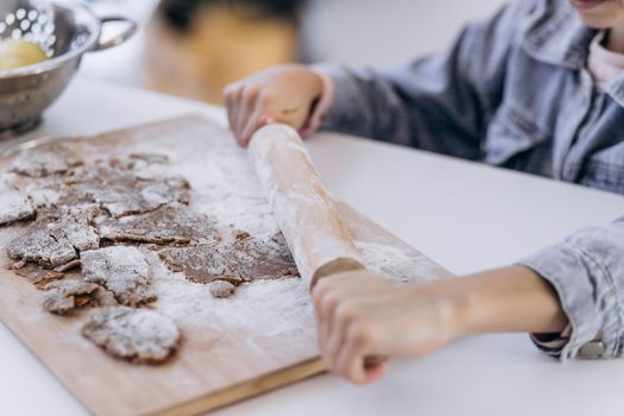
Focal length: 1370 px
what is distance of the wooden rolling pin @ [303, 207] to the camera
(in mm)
About 1361 millimeters
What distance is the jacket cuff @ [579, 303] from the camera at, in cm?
About 122.3 centimeters
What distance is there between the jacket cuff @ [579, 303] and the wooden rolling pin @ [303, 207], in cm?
About 29.5 centimeters
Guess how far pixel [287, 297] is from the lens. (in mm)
About 1295 millimeters
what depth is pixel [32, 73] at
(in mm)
About 1604 millimeters
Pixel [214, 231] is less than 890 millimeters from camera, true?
No
